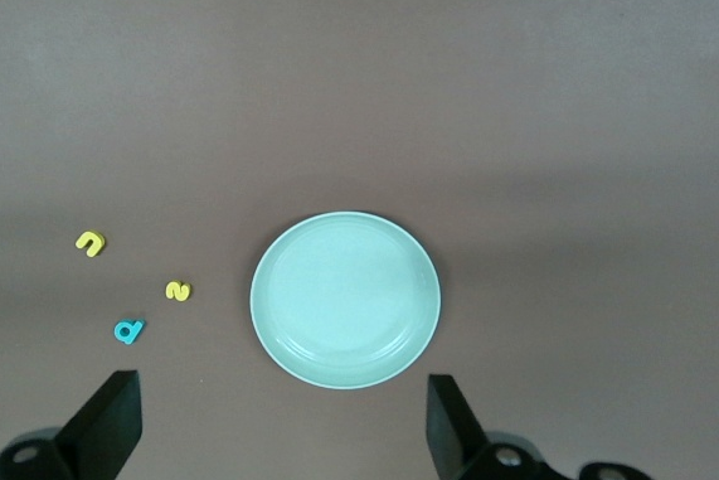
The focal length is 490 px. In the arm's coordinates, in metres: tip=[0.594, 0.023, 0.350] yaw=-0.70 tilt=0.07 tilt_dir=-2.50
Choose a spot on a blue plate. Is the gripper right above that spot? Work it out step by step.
Blue plate: pixel (346, 287)
Going straight down, the gripper lands at: (312, 202)
Offset right in the image: about 0.037 m
Offset up in the image: about -0.093 m
Image right, in the arm's axes = (cos(yaw), sin(yaw)) = (cos(-0.70), sin(-0.70)) = (0.765, -0.644)
Image up, in the arm's axes = (-sin(yaw), cos(yaw)) = (0.644, 0.765)
Move = offset right * image right + offset up * image up = 0.037 * (0.765, -0.644) + (-0.093) * (0.644, 0.765) = (-0.032, -0.095) m
Goal = tip + move = (0.594, 0.023) + (-0.032, -0.095) = (0.562, -0.072) m
Distance to move = sqrt((-0.032)^2 + (-0.095)^2) = 0.100 m
Lined up (within 0.02 m)? 0.100 >= 0.02, so no
